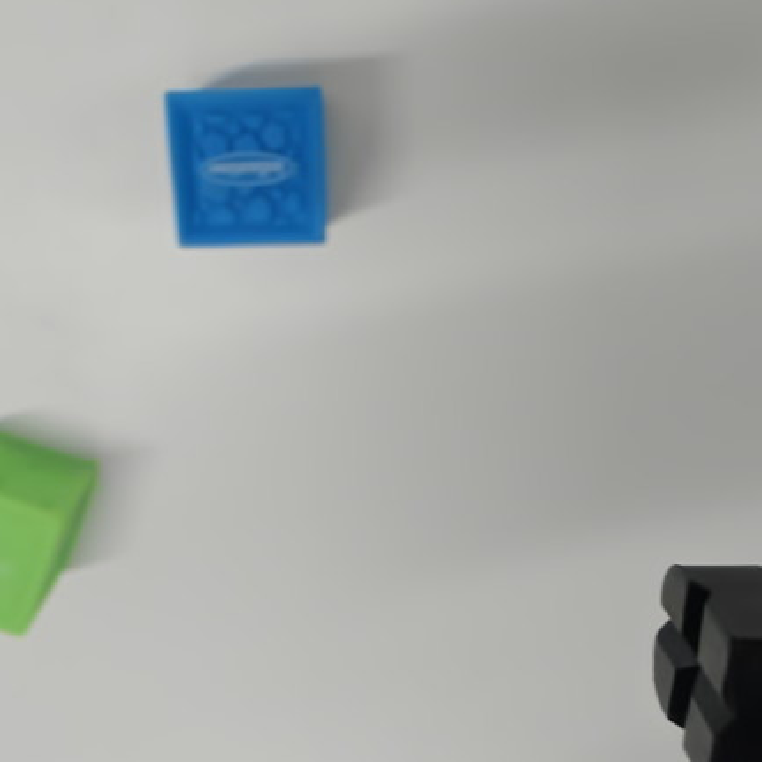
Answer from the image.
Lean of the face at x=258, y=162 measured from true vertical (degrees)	88
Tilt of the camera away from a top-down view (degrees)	16
